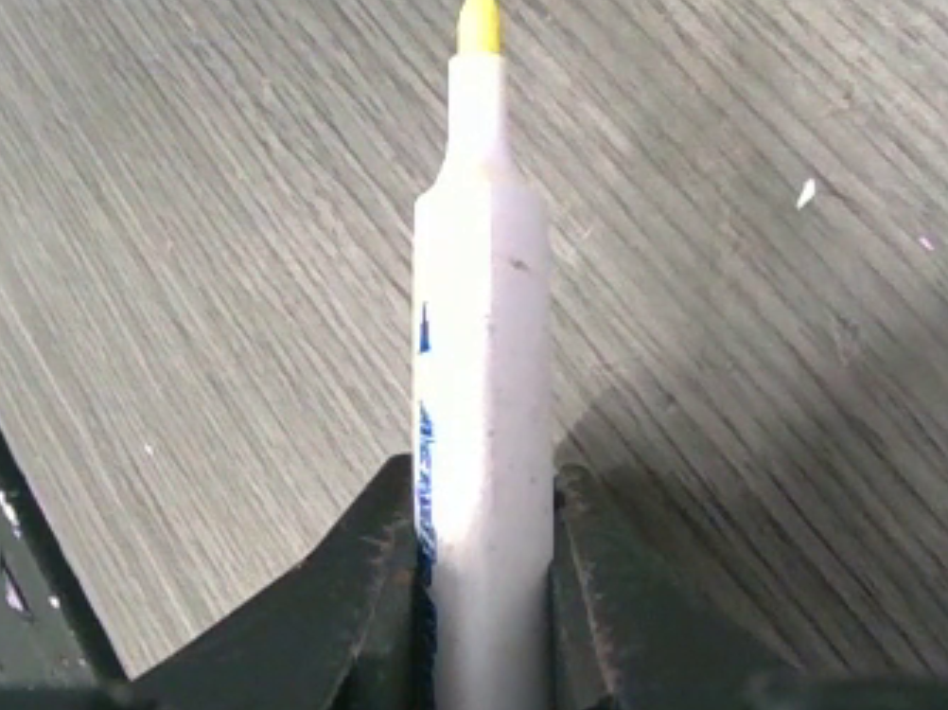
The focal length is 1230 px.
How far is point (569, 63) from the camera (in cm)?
14.2
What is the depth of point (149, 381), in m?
0.218
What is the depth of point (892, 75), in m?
0.115
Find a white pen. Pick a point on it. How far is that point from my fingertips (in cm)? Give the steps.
Where the fingertips would meet: at (482, 488), depth ≈ 14.9 cm
White pen: at (483, 379), depth ≈ 10.7 cm
Forward = object depth - fingertip depth = 10.7 - 14.9 = -4.2 cm
Right of the fingertips ≈ 0.1 cm
Down from the fingertips ≈ -1.5 cm
Straight-line distance = √(forward² + right² + down²) = √((-4.2)² + 0.1² + (-1.5)²) = 4.5 cm
